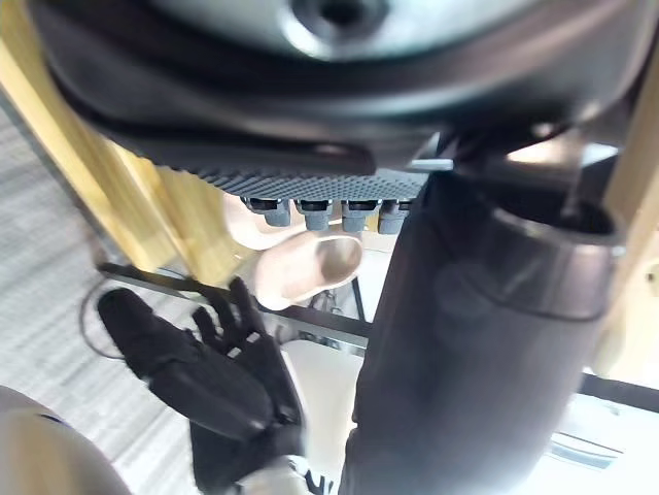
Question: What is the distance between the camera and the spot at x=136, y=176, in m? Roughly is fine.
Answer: 0.39 metres, roughly.

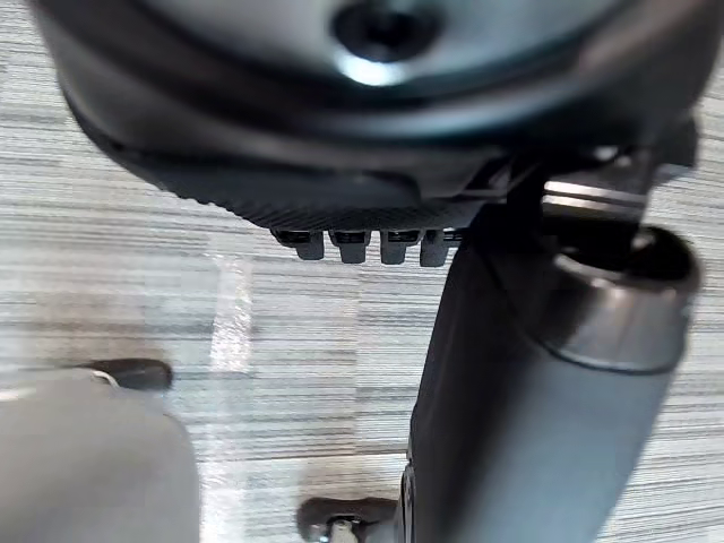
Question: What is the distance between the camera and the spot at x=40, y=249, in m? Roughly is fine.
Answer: 0.46 metres, roughly.

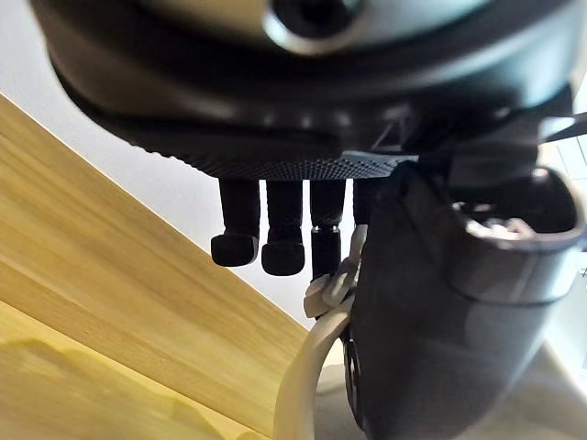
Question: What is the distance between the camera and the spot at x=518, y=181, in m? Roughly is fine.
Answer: 0.05 metres, roughly.

